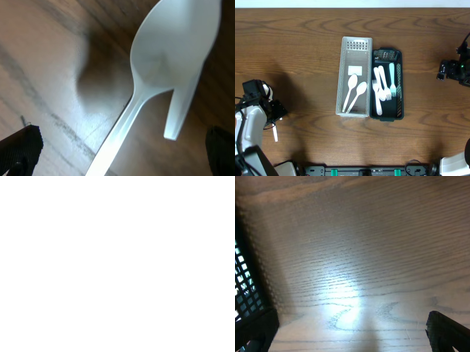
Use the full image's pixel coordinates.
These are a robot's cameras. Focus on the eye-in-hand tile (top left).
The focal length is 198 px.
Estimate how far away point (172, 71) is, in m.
0.11
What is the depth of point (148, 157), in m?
0.13
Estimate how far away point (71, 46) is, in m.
0.12
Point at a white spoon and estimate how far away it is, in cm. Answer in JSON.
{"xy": [177, 30], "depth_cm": 10.5}
